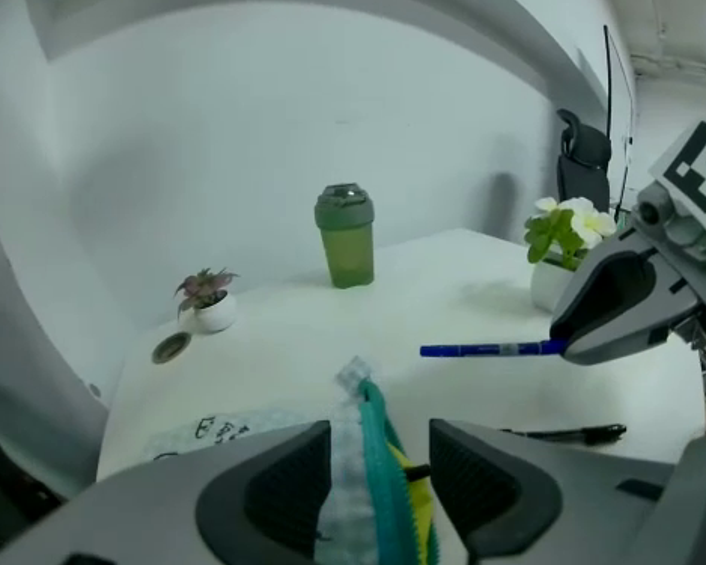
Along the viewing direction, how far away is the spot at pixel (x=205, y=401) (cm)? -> 19.9
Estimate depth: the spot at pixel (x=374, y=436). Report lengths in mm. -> 107
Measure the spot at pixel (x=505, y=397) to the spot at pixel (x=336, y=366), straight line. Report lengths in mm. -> 163
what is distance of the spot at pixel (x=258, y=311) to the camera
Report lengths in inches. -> 13.6
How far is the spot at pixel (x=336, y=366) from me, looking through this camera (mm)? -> 222
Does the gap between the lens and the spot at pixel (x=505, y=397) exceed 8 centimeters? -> Yes
